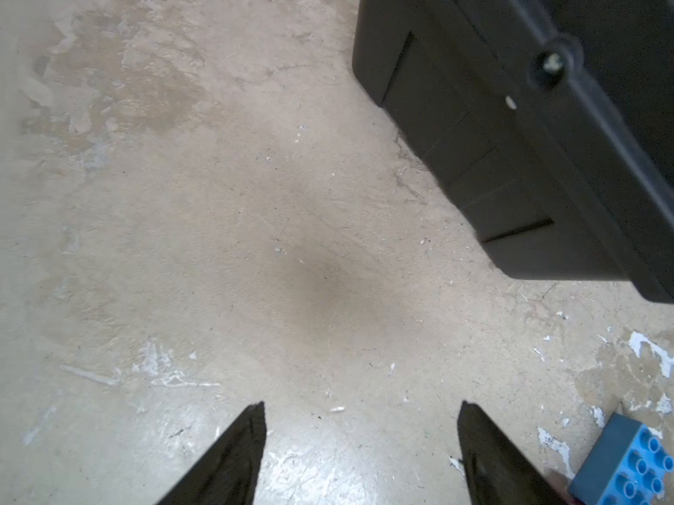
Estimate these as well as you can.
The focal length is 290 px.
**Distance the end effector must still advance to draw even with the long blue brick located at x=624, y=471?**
4.6 cm.

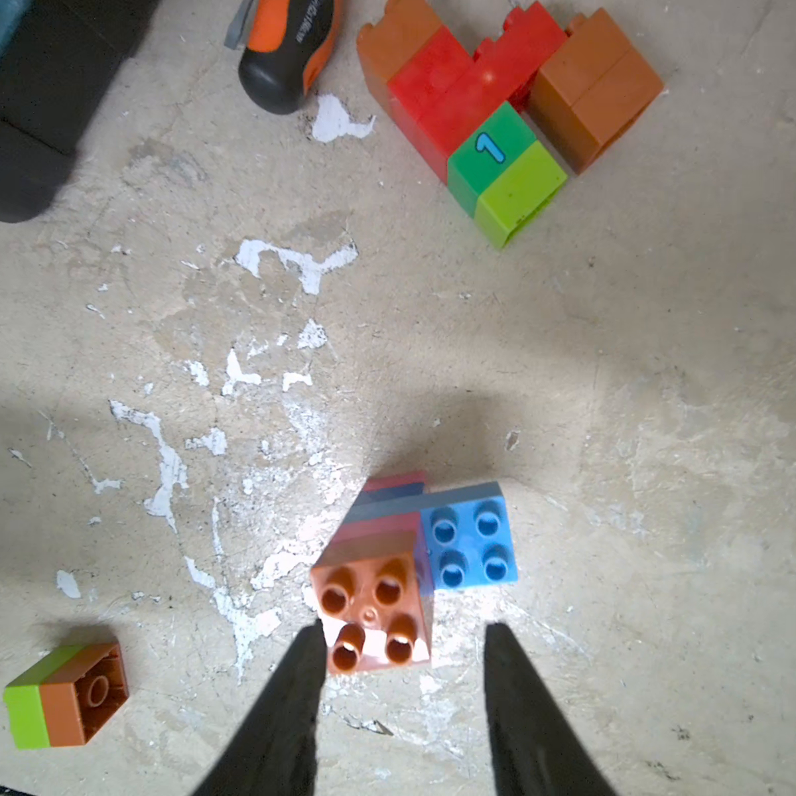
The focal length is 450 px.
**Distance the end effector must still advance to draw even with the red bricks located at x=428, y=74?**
15.4 cm.

